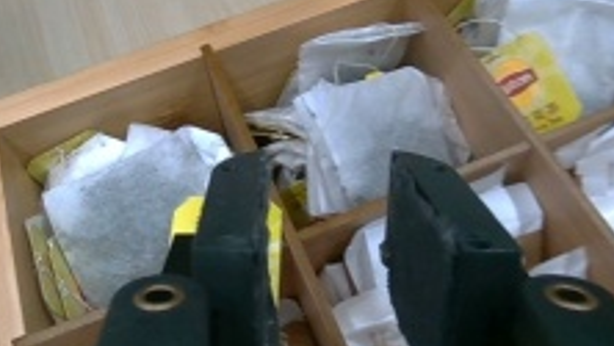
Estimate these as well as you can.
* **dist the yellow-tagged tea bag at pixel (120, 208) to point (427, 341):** 10.9 cm
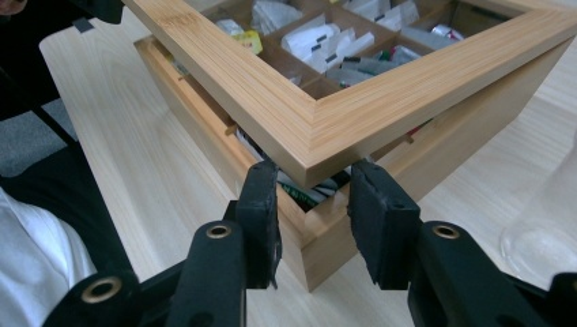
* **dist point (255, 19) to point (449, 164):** 19.2 cm
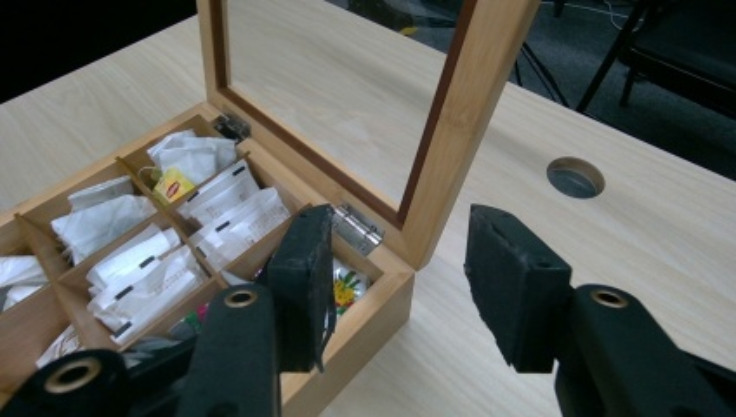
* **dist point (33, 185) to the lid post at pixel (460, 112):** 42.2 cm
